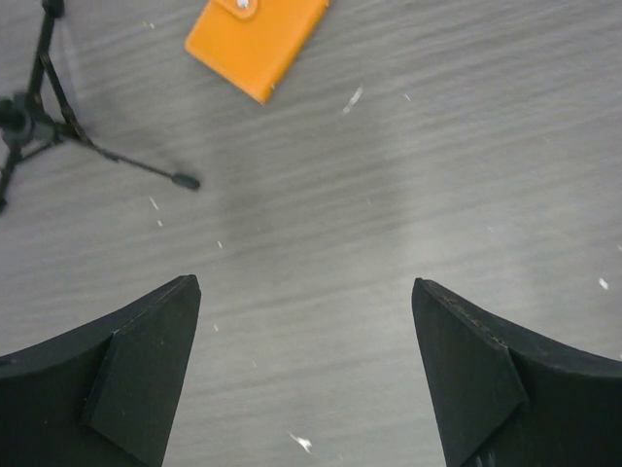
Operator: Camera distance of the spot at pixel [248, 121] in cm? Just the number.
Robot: 34.2
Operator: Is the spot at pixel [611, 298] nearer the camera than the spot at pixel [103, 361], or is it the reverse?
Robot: spot at pixel [103, 361]
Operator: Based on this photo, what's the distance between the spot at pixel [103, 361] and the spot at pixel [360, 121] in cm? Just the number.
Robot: 28.6
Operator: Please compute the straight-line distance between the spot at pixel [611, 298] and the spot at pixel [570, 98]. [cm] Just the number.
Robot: 15.7
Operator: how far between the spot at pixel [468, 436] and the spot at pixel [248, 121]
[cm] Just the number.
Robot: 29.5
